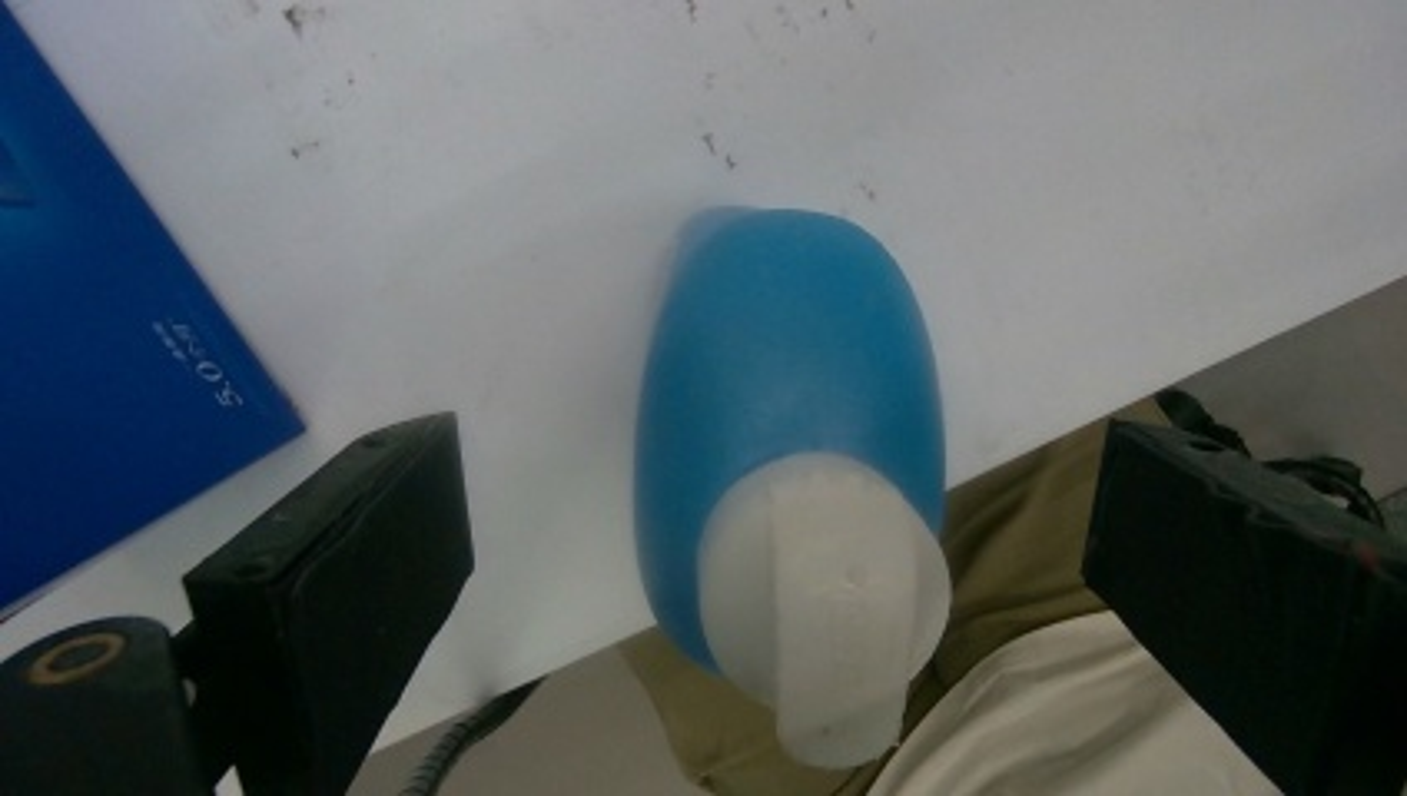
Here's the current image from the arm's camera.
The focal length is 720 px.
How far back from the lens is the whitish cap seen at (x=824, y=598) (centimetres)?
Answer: 8 centimetres.
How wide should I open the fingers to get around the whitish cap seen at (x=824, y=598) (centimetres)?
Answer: My estimate is 3 centimetres.
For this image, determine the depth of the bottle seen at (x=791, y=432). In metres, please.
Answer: The bottle seen at (x=791, y=432) sits about 0.10 metres away.
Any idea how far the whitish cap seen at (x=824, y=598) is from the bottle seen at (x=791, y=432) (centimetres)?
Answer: Somewhere around 3 centimetres.
